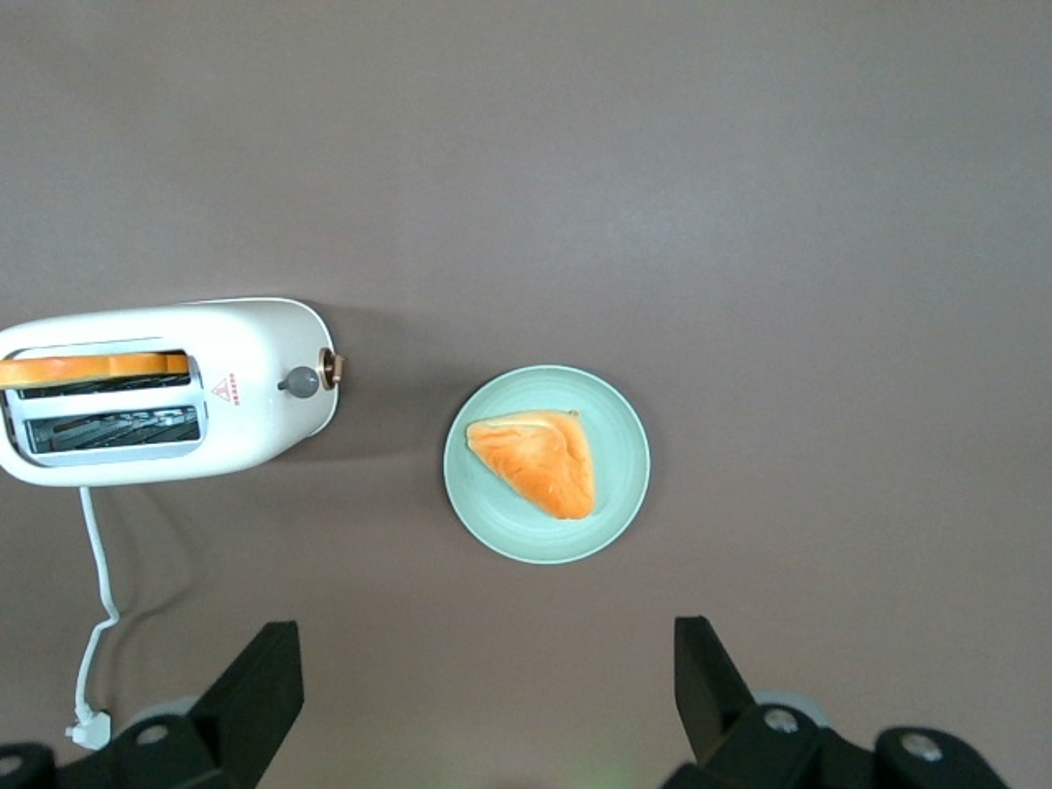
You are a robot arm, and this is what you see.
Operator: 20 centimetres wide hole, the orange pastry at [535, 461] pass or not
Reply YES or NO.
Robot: YES
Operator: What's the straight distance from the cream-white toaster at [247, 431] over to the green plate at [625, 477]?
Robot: About 34.9 centimetres
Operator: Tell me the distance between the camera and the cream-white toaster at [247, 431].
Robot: About 46.7 centimetres
